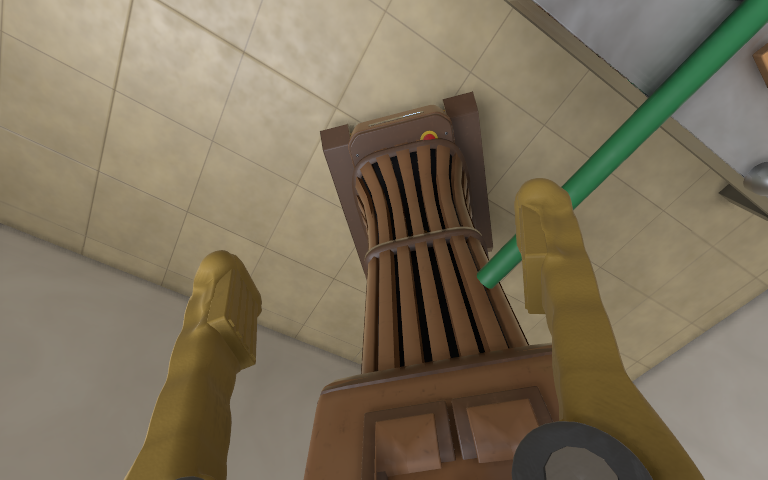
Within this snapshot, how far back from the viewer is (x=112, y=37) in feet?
3.314

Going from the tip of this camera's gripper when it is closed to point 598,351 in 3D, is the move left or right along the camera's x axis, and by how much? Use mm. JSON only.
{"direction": "right", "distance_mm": 42}

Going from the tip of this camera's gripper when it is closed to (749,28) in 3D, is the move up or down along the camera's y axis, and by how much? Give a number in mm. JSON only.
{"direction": "up", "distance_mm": 189}

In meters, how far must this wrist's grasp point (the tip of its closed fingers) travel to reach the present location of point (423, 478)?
0.298

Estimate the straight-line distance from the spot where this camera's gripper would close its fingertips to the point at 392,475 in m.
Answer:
0.304

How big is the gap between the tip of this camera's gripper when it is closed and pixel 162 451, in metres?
0.087

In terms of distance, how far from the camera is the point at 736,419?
1.408 meters

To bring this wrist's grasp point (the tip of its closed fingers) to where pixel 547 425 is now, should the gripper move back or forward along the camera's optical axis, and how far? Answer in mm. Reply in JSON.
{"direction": "back", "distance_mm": 80}

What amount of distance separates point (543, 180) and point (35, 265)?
173.4cm

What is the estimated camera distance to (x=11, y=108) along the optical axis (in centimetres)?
110.7

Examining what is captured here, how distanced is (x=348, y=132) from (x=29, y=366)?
1158 millimetres

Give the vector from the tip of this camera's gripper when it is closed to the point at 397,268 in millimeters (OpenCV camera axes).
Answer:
(29, 54, 566)

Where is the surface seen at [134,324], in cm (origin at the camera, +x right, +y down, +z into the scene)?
(-90.8, 30.8, 129.3)

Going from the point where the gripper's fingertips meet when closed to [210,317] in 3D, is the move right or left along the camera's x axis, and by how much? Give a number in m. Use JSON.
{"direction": "left", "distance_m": 0.049}

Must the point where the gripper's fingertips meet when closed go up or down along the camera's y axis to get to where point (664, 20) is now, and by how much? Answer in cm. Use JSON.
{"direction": "up", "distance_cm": 20.8}

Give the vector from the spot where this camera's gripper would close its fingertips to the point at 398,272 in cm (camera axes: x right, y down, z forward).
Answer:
(3.0, 6.0, 55.4)

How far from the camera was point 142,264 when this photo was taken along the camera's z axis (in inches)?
55.69

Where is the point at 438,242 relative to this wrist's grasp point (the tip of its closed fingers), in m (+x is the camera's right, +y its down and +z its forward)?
(0.110, 0.002, 0.567)

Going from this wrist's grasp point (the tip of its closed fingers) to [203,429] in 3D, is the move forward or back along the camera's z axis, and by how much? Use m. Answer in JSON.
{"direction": "back", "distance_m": 0.057}

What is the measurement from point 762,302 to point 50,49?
2.728 m
